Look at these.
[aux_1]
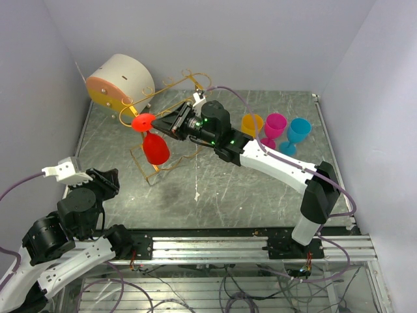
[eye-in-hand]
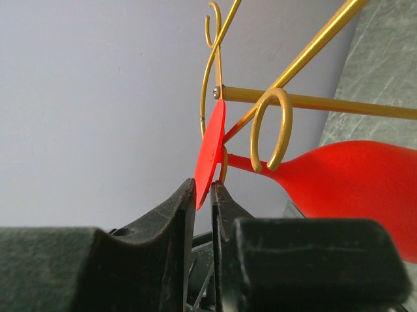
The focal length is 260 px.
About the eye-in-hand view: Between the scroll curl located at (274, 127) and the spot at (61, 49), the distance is 459 millimetres.
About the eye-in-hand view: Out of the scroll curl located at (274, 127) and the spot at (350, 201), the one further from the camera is the scroll curl located at (274, 127).
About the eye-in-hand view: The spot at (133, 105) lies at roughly 524 millimetres from the camera.
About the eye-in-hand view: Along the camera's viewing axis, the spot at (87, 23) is 457 millimetres out.
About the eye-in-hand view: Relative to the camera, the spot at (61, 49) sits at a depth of 463 millimetres.
